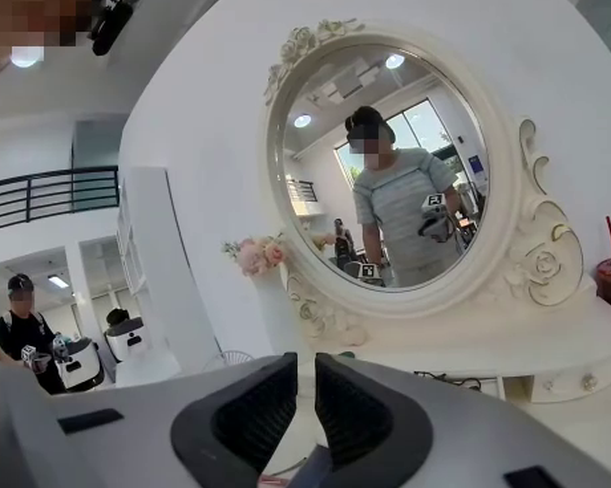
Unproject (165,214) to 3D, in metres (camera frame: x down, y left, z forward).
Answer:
(-0.184, 0.821, 1.031)

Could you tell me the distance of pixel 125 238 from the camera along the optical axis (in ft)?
3.716

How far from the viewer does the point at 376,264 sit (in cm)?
43.9

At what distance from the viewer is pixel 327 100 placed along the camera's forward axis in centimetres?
44.2

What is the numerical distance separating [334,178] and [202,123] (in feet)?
2.277

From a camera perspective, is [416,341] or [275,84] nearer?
[416,341]

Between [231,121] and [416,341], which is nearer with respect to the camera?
[416,341]

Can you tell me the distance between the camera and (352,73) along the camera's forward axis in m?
0.390

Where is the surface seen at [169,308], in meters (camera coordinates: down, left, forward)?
(0.335, 0.723, 0.907)

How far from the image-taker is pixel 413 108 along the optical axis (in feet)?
1.114

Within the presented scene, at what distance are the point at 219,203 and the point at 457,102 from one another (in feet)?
2.560

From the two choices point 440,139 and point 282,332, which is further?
point 282,332

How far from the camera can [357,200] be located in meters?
0.452

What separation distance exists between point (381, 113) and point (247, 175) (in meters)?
0.432

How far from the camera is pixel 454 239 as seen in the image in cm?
33.1

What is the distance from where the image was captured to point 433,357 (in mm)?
286

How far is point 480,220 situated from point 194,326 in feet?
4.100

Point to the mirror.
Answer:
(385, 169)
